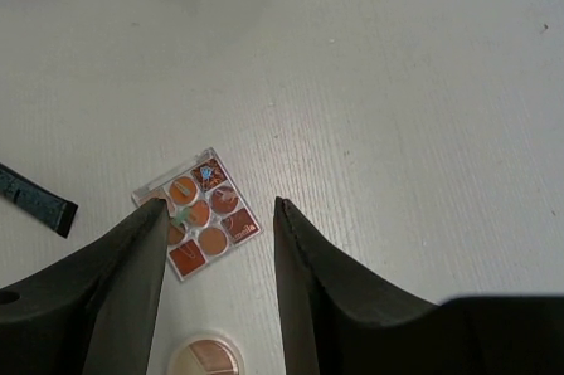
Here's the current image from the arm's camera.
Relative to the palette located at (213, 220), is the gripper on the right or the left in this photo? Right.
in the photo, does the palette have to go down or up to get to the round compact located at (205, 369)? Down.
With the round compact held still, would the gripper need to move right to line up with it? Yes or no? No.
